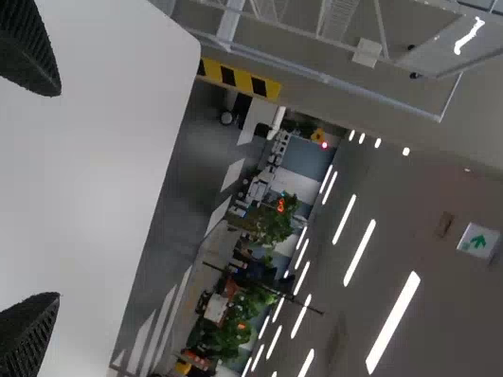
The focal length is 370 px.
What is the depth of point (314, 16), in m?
1.957
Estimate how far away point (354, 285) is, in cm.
605.6
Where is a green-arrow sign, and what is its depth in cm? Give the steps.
Pixel: (479, 241)
Endpoints: (473, 256), (485, 228)
Size in the image = sqrt((485 - 473)^2 + (256 - 228)^2) = 30 px
Physical size: about 23.6 cm
Distance from the camera = focal length * physical size / size in the image = 370 * 23.6 / 30 = 291.1 cm
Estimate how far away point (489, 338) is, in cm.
257.5
